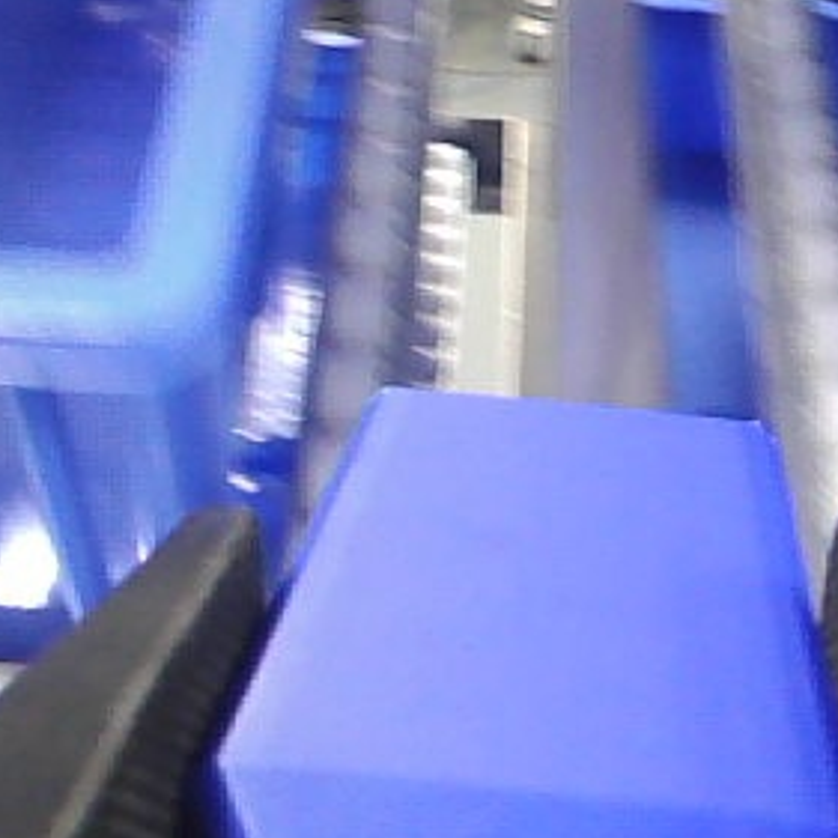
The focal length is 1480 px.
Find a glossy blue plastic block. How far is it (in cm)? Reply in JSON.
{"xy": [535, 770], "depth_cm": 8.4}
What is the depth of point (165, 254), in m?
0.311
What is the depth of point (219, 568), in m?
0.102
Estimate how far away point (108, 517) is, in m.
0.358
